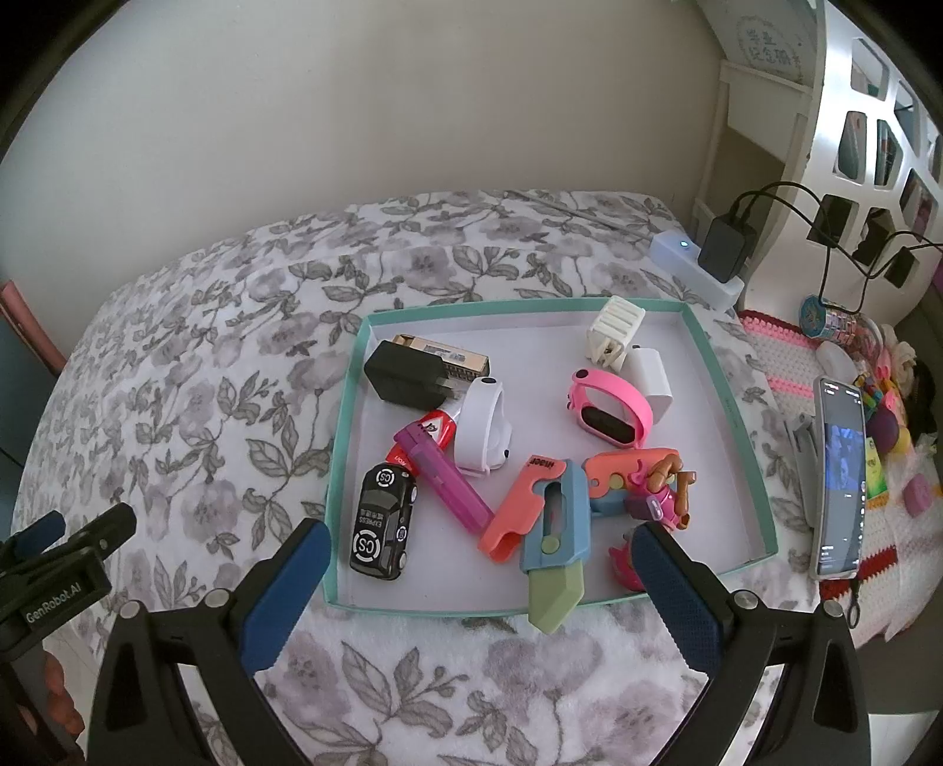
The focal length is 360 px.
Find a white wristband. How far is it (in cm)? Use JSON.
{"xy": [485, 427], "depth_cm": 21.3}
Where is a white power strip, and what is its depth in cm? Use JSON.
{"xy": [696, 260], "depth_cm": 32.2}
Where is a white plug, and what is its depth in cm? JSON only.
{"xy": [649, 377], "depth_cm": 22.6}
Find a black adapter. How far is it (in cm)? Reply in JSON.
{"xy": [724, 241], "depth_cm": 26.8}
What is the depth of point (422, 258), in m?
0.368
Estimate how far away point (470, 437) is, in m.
0.215
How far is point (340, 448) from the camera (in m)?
0.238
